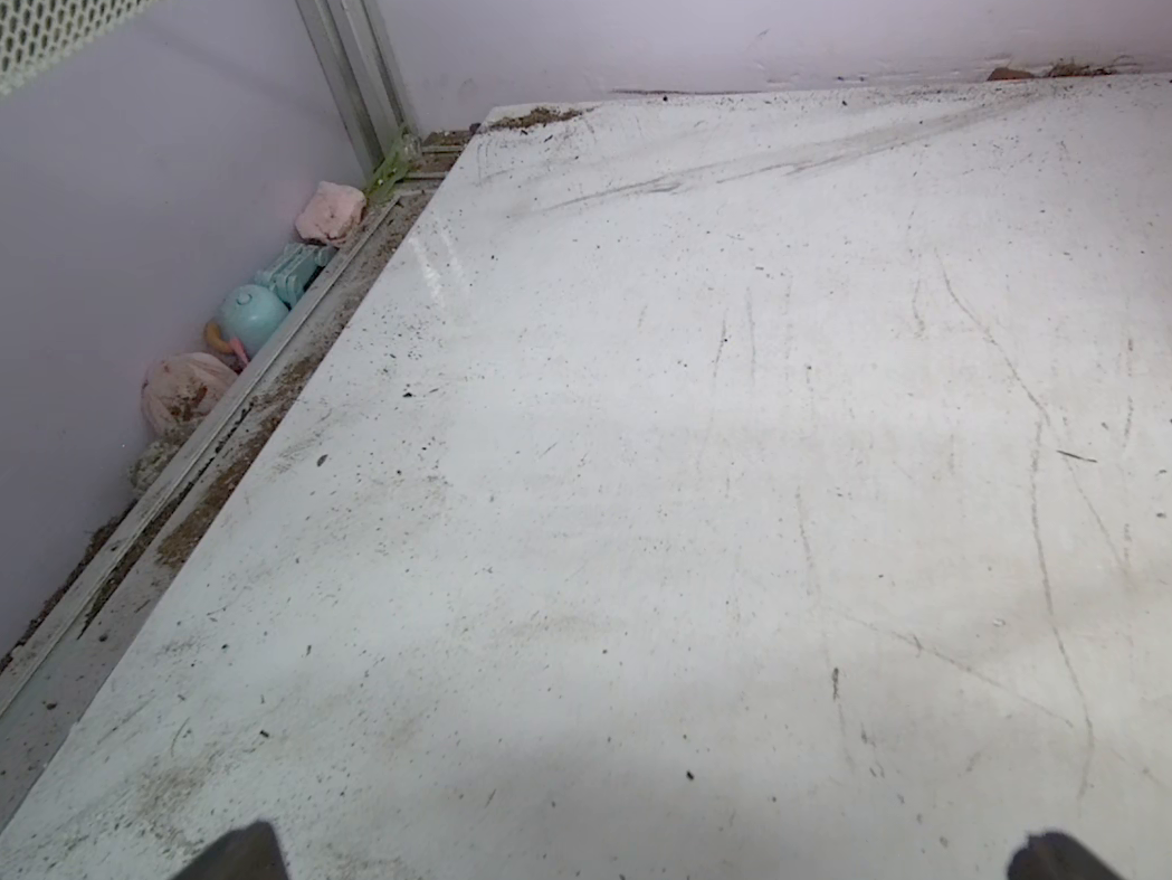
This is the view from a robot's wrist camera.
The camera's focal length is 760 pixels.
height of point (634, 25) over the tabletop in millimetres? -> 30
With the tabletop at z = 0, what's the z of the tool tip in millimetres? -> 73
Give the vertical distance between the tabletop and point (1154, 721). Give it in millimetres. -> 0
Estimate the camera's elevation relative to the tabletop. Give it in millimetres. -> 176
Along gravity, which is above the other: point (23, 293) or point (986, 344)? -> point (23, 293)
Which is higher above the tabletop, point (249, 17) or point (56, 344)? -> point (249, 17)
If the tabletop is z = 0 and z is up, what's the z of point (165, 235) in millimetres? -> 25
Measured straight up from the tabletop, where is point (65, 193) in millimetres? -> 60
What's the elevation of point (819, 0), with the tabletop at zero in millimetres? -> 36
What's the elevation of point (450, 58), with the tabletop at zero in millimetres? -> 22
